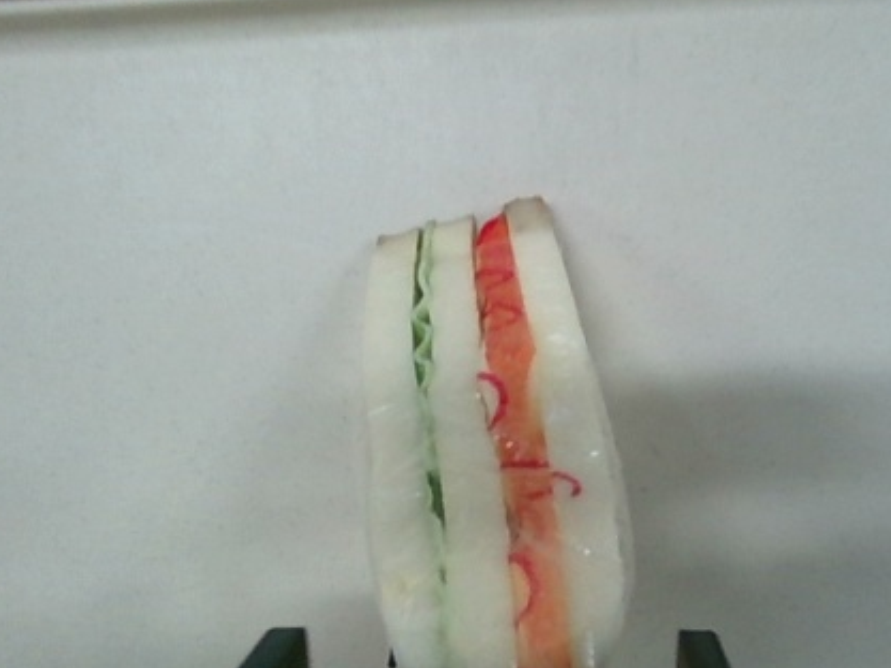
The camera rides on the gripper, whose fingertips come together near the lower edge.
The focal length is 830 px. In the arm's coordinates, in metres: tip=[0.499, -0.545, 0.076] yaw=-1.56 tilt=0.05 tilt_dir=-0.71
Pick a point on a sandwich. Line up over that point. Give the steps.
Sandwich: pixel (492, 553)
Spot straight below the gripper: (497, 658)
Error right in the picture ~ -0.001 m
Error up in the picture ~ 0.023 m
Picture right, in the arm's axes = (cos(yaw), sin(yaw)) = (cos(-1.56), sin(-1.56)) = (0.011, -1.000)
Picture up, in the arm's axes = (-sin(yaw), cos(yaw)) = (1.000, 0.011)
Move = error right * picture right + error up * picture up = -0.001 * (0.011, -1.000) + 0.023 * (1.000, 0.011) = (0.023, 0.001) m
Target = tip + move = (0.499, -0.545) + (0.023, 0.001) = (0.522, -0.544) m
Distance to move = sqrt(0.023**2 + 0.001**2) = 0.023 m
Lined up already (within 0.02 m)? 0.023 >= 0.02, so no
